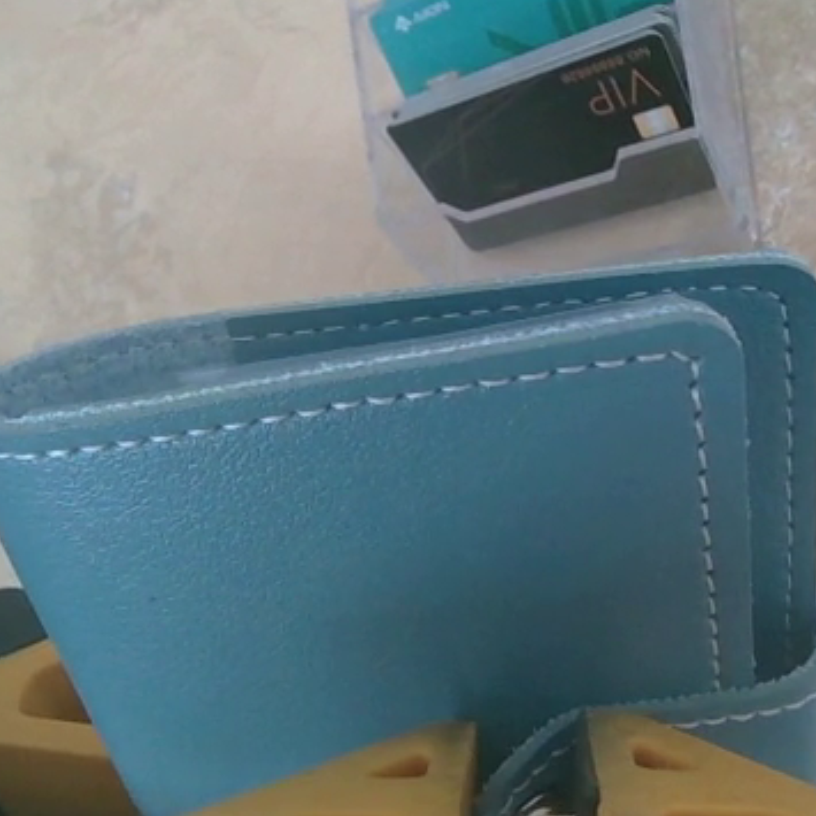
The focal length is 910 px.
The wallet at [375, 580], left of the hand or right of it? left
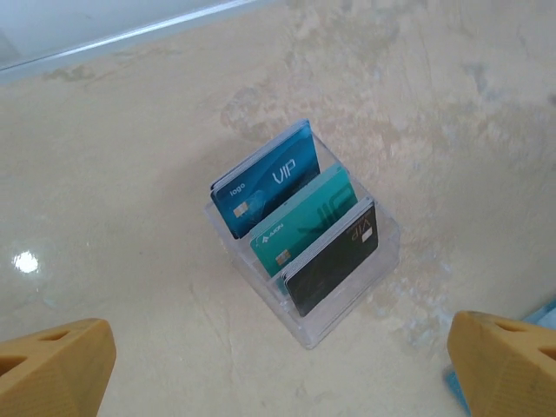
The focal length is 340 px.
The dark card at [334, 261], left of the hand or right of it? right
